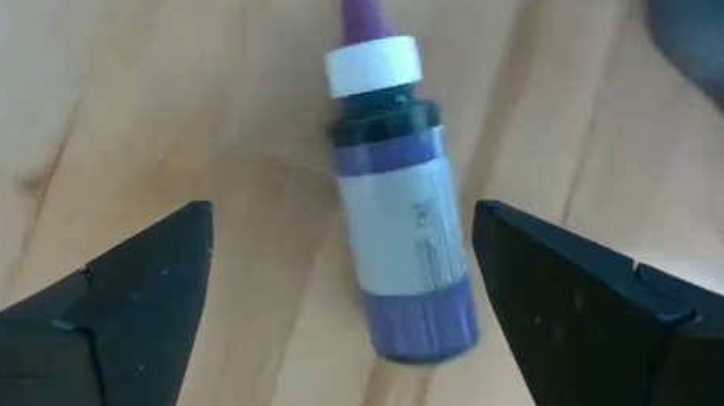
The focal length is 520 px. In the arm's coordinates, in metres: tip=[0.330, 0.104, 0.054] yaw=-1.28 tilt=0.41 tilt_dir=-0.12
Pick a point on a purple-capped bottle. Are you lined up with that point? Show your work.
Purple-capped bottle: pixel (395, 182)
Where the gripper would land: (305, 201)
Error right in the image ~ 0.022 m
Error up in the image ~ 0.008 m
Image right, in the arm's axes = (cos(yaw), sin(yaw)) = (cos(-1.28), sin(-1.28)) = (0.287, -0.958)
Image up, in the arm's axes = (-sin(yaw), cos(yaw)) = (0.958, 0.287)
Move = error right * image right + error up * image up = 0.022 * (0.287, -0.958) + 0.008 * (0.958, 0.287) = (0.014, -0.019) m
Target = tip + move = (0.330, 0.104) + (0.014, -0.019) = (0.344, 0.085) m
Distance to move = sqrt(0.014**2 + (-0.019)**2) = 0.024 m
Lined up (within 0.02 m)? 0.024 >= 0.02, so no
